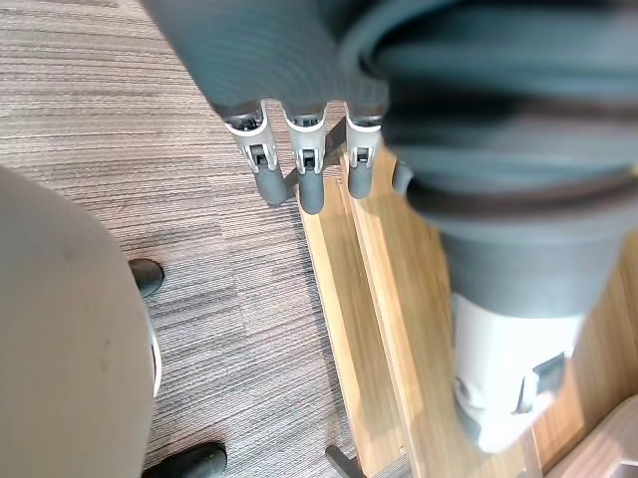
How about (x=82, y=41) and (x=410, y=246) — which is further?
(x=82, y=41)

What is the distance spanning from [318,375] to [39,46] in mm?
729

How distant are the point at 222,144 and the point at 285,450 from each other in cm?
58.9

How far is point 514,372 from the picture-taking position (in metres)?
0.07

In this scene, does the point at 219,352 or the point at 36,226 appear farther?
the point at 219,352

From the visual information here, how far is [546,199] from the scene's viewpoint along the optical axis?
0.156ft

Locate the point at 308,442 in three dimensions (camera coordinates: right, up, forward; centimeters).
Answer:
(-3.5, -38.1, 58.8)

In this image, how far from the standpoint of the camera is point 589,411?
24.3 cm

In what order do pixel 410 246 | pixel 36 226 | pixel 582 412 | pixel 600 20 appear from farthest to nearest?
pixel 410 246 > pixel 582 412 > pixel 36 226 > pixel 600 20

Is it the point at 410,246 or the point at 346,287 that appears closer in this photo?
the point at 410,246

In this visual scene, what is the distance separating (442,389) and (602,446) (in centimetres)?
15.1

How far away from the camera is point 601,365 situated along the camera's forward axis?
0.26 metres

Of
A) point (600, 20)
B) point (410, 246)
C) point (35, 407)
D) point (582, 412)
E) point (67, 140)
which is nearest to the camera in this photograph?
point (600, 20)

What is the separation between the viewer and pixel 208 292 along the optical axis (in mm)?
527

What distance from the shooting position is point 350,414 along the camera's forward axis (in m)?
0.53

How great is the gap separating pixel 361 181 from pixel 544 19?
134 mm

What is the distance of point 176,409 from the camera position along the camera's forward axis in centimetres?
49.1

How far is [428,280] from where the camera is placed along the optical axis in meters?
0.35

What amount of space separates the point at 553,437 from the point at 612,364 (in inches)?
4.18

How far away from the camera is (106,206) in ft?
1.54

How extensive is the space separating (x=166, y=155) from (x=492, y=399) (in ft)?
1.89

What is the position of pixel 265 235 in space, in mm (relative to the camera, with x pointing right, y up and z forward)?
(-119, 25, 583)

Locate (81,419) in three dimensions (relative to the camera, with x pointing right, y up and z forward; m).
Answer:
(-0.094, -0.066, 0.114)
